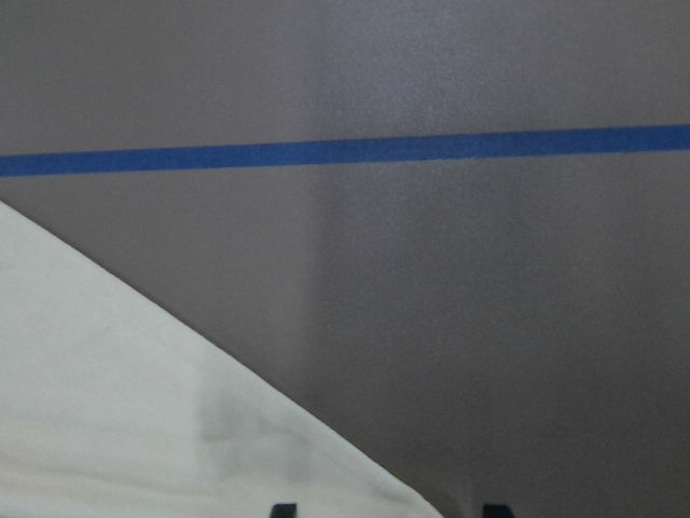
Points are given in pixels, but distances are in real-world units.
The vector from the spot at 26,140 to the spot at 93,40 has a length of 55 millimeters.
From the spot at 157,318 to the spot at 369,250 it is 86 millimeters.
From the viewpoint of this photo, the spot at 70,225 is 209 millimeters away.
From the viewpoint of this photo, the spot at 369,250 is 189 millimeters away.
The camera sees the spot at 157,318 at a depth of 193 millimeters.
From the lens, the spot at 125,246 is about 203 millimeters away.
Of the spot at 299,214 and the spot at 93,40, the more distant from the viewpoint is the spot at 93,40.
